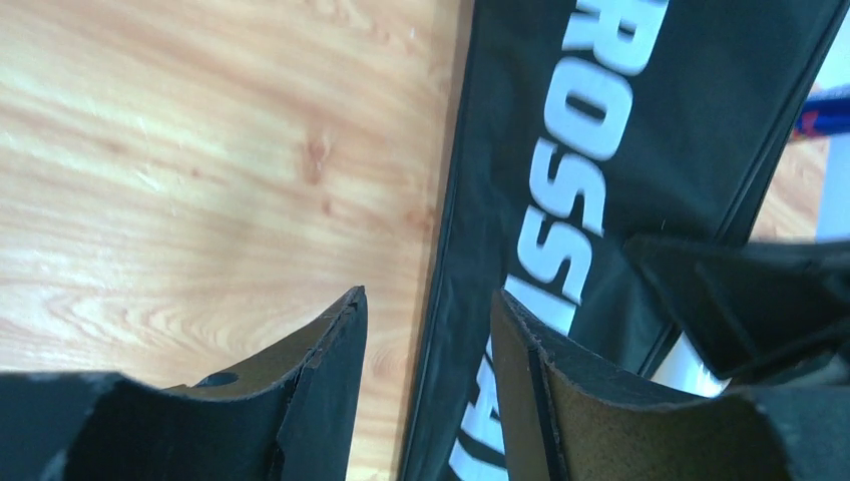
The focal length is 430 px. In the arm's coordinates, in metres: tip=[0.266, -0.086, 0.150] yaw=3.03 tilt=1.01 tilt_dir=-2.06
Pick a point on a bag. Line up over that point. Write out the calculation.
Bag: pixel (632, 97)
Spot straight below the gripper: (313, 275)
Error right in the image ≈ 0.131 m
Error up in the image ≈ 0.098 m
Image right, in the arm's axes = (cos(yaw), sin(yaw)) = (cos(3.03), sin(3.03)) = (-0.994, 0.111)
Image up, in the arm's axes = (-sin(yaw), cos(yaw)) = (-0.111, -0.994)
Move = error right * image right + error up * image up = 0.131 * (-0.994, 0.111) + 0.098 * (-0.111, -0.994) = (-0.141, -0.083) m
Goal = tip + move = (0.266, -0.086) + (-0.141, -0.083) = (0.125, -0.169) m
Length of the move = sqrt((-0.141)^2 + (-0.083)^2) = 0.164 m
Already lined up (within 0.02 m)? 0.164 >= 0.02, so no
